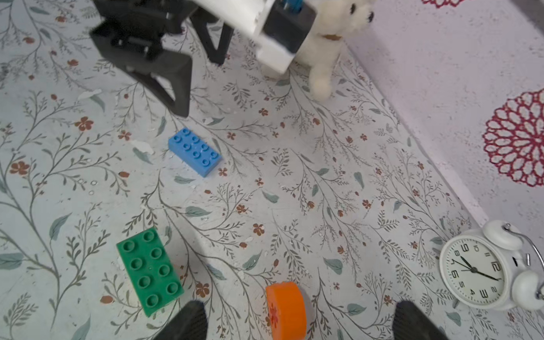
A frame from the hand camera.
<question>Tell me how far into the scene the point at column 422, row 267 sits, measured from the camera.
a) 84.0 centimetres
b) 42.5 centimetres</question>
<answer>b) 42.5 centimetres</answer>
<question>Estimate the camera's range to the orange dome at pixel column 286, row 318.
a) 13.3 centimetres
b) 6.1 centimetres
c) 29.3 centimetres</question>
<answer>c) 29.3 centimetres</answer>
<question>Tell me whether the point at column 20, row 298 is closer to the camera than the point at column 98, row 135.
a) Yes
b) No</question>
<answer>a) Yes</answer>
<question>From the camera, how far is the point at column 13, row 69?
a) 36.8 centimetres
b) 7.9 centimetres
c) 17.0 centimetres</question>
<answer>a) 36.8 centimetres</answer>
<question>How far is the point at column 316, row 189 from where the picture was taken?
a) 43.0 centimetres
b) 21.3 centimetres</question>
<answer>a) 43.0 centimetres</answer>
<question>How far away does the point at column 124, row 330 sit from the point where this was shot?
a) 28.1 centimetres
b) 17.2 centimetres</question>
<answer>a) 28.1 centimetres</answer>
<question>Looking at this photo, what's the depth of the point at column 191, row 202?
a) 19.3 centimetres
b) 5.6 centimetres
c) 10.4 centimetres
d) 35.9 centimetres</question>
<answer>d) 35.9 centimetres</answer>
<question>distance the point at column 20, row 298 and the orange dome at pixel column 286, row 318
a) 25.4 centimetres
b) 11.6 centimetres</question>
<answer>a) 25.4 centimetres</answer>
